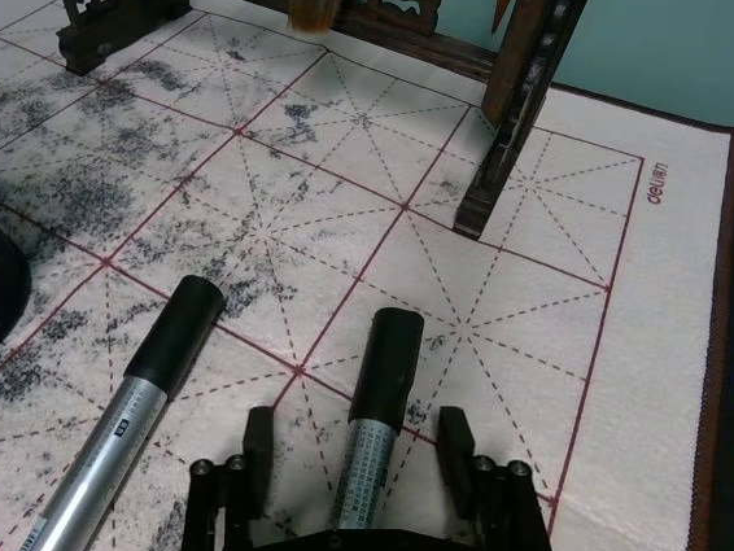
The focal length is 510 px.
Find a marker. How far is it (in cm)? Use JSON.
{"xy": [158, 368], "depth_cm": 18.1}
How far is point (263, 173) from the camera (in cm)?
25.9
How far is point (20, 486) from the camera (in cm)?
16.8
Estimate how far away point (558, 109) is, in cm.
30.2
